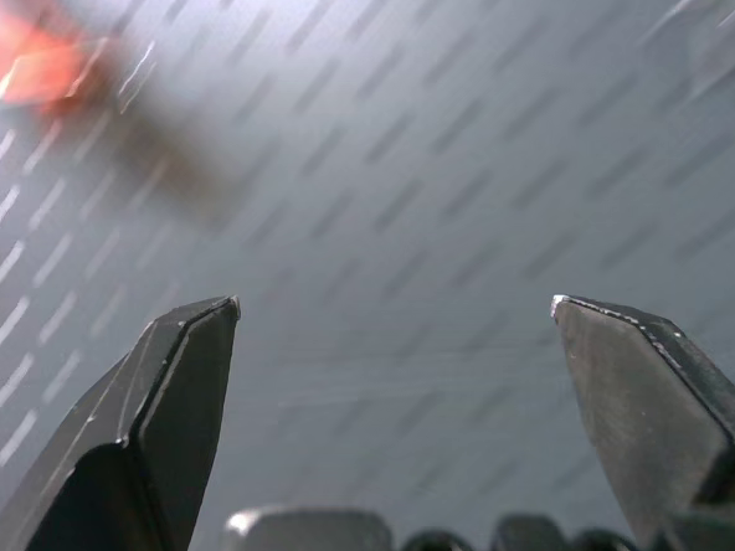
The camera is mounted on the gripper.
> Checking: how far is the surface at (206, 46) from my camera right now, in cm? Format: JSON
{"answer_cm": 20.8}
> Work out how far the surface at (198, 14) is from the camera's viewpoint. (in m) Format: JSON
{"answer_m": 0.210}
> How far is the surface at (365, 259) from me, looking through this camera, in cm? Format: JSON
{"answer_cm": 18.8}
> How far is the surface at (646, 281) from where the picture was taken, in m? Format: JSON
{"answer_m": 0.171}
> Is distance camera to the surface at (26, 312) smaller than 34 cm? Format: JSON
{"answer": true}
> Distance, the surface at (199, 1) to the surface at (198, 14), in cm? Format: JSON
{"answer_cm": 0.6}
